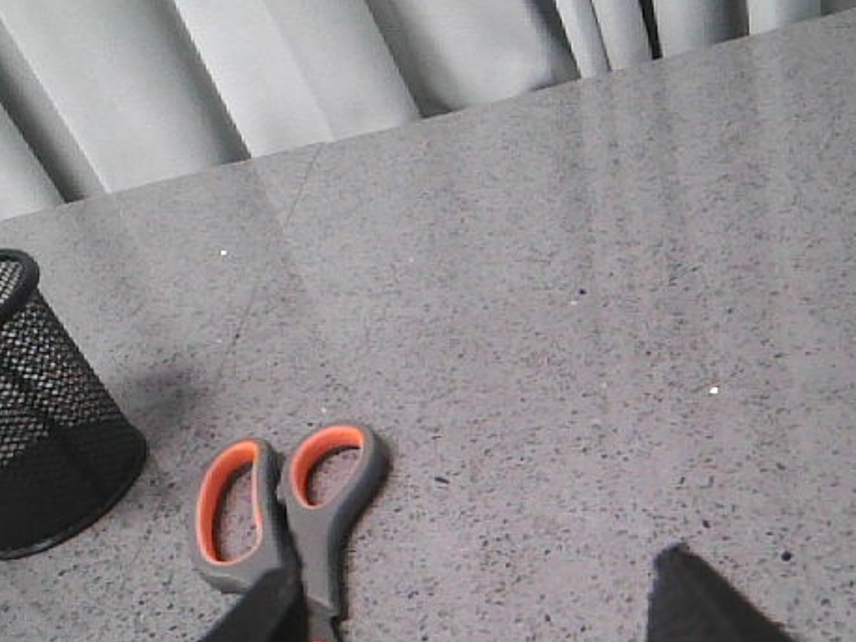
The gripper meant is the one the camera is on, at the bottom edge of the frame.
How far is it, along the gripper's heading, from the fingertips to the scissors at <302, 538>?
around 18.6 cm

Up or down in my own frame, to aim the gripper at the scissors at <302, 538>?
down

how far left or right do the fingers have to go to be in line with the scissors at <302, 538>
6.2 cm left

